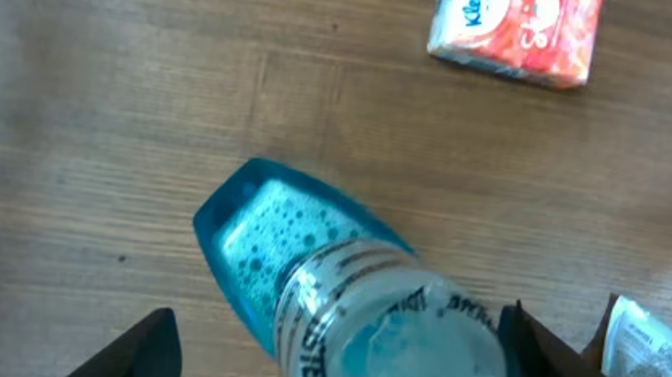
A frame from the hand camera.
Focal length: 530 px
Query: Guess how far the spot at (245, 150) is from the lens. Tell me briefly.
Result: Looks like 24.1 cm.
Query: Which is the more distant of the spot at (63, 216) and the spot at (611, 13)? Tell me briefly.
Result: That would be the spot at (611, 13).
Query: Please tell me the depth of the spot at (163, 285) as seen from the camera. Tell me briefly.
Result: Looks like 23.7 cm.
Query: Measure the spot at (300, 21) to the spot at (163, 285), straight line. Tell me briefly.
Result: 13.7 cm or so.
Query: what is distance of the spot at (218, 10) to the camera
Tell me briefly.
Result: The spot at (218, 10) sits about 23.7 cm away.
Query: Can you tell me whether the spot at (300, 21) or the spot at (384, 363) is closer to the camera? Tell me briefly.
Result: The spot at (384, 363) is closest.
